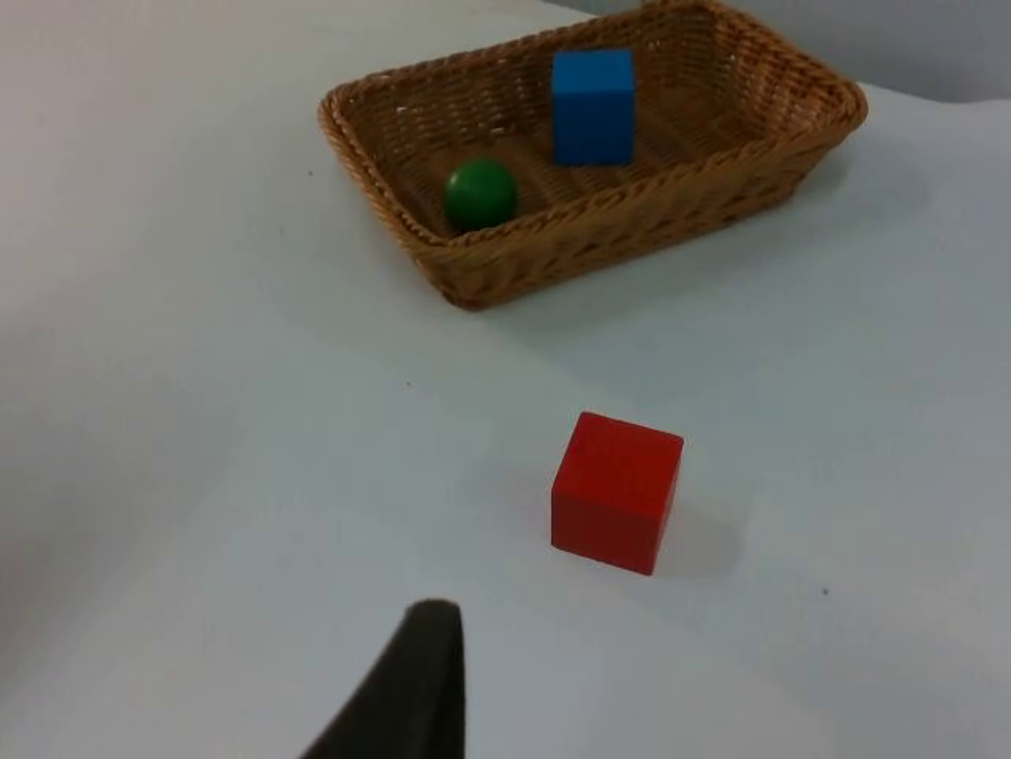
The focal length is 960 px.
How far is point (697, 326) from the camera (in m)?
0.548
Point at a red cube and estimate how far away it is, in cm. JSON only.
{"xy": [616, 492], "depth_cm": 41.3}
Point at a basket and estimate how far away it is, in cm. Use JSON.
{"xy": [664, 214], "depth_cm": 55.6}
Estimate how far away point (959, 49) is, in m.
0.691
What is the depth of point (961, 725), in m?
0.394
